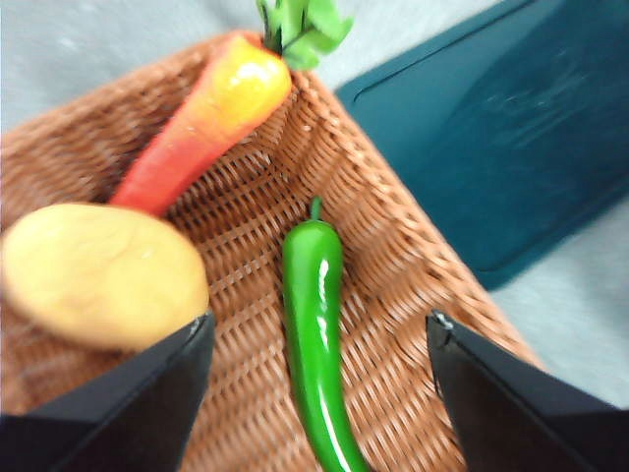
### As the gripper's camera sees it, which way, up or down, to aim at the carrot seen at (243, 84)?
up

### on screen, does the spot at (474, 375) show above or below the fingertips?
Below

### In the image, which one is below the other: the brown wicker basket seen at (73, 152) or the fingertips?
The fingertips

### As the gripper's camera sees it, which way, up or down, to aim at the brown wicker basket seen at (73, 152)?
up

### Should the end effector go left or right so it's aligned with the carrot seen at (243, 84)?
left

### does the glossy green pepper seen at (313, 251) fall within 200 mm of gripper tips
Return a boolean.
True

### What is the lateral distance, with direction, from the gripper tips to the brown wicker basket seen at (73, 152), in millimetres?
left by 132

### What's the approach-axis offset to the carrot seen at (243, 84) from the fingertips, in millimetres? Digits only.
121

